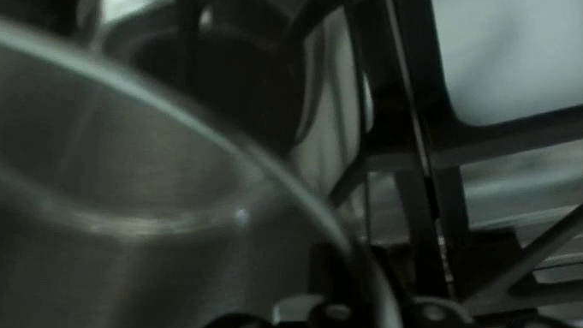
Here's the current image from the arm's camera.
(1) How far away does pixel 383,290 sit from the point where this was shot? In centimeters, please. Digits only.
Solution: 14.0
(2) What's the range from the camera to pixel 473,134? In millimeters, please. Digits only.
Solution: 232
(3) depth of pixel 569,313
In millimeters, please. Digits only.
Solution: 290
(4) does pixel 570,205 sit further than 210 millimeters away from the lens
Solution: yes
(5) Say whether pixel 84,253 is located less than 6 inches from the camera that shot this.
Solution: no
